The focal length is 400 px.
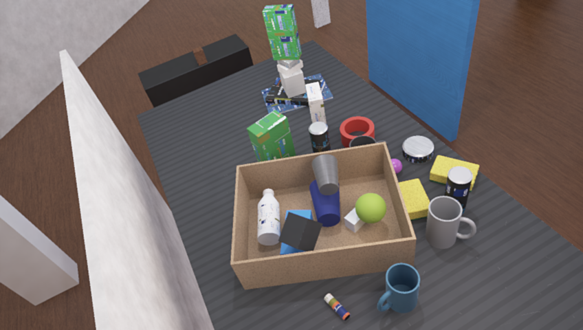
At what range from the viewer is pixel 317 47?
1.648m

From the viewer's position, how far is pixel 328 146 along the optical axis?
1.138 m

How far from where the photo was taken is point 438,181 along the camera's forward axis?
3.464ft

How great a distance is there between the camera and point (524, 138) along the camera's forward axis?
6.902ft

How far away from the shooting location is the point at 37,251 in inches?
68.29

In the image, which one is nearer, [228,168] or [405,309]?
[405,309]

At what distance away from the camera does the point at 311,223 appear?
0.875 metres

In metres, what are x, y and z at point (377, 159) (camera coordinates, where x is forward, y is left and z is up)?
(1.074, -0.234, 0.016)

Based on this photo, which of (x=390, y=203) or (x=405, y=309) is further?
(x=390, y=203)

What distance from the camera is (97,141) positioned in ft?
3.639

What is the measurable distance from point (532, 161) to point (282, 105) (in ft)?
4.558

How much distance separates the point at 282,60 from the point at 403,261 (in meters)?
0.759

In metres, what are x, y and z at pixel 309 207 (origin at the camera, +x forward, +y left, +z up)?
(1.080, -0.048, -0.117)

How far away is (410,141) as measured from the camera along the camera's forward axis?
1139 millimetres

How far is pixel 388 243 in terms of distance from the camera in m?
0.834

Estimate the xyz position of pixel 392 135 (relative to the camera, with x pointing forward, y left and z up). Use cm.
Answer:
(122.0, -31.0, 9.2)

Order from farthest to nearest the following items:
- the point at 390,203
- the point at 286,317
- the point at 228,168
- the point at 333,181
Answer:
1. the point at 228,168
2. the point at 390,203
3. the point at 333,181
4. the point at 286,317

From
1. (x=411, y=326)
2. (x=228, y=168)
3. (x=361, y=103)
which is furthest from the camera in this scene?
(x=361, y=103)

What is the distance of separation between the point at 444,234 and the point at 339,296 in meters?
0.274

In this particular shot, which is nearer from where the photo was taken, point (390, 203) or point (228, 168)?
point (390, 203)

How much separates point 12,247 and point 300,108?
1.349m

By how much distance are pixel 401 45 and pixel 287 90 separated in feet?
3.605

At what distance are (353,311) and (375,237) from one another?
19.3 cm
